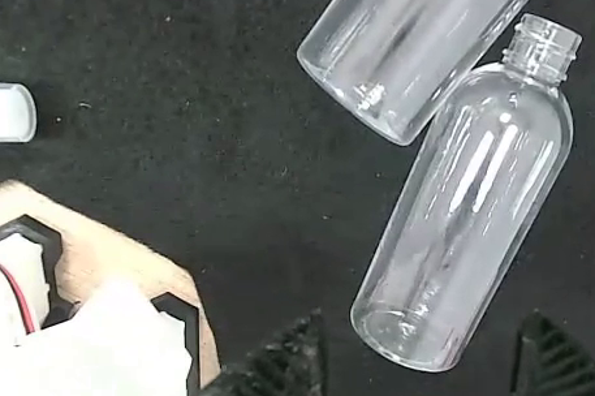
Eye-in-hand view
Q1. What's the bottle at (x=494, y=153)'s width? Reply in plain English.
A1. From the image, the width of the bottle at (x=494, y=153) is estimated at 4.0 centimetres.

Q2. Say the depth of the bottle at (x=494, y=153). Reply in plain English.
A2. The estimated depth of the bottle at (x=494, y=153) from the camera is 17.0 centimetres.

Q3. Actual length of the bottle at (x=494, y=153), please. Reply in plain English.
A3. End to end, the bottle at (x=494, y=153) spans about 11.2 centimetres.

